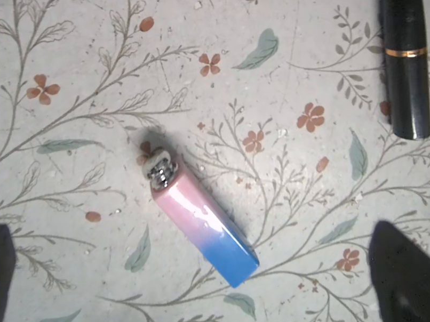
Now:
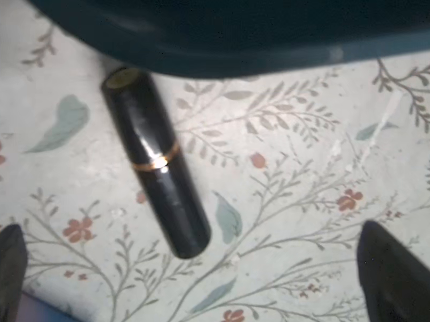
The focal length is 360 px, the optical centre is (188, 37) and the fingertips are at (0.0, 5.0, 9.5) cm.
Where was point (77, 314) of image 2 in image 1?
[238, 221]
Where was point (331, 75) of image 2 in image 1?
out of view
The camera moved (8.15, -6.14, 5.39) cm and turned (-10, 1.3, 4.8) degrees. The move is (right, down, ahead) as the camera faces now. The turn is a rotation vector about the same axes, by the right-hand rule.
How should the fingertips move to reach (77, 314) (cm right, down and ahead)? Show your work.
Match in image 1: (238, 221)
Lens distortion: small
Without the rotation = (238, 221) rotated by (10, -1.3, -4.8) degrees = (238, 143)
Disparity in y = 143 - 314 = -171 px
Pixels from centre = 143 - 37 = 106 px
Depth = (focal length * move down - pixels from centre * move ahead) / disparity = (360 * (-6.14) - 106 * 5.39) / (-171) = (-2210.4 - 571.34) / (-171) = -2781.74 / (-171) = 16.3 cm
Right of the camera: about -5.0 cm
Down from the camera: about 11.8 cm
From the fingertips = (right, down, depth) - fingertips = (-5.0, 11.8, 16.3) - (0.0, 5.0, 9.5) = (-5.0, 6.8, 6.8) cm
Between the fingers? no
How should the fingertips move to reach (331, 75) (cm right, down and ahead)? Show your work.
Match in image 1: out of view, so can't triangulate
Estimated depth: about 16.0 cm
Right of the camera = (x - centre x) * depth / focal length = (331 - 188) * 16.0 / 360 = 6.4 cm
Down from the camera = (y - centre y) * depth / focal length = (75 - 37) * 16.0 / 360 = 1.7 cm
From the fingertips = (right, down, depth) - fingertips = (6.4, 1.7, 16.0) - (0.0, 5.0, 9.5) = (6.4, -3.3, 6.5) cm
Between the fingers? no
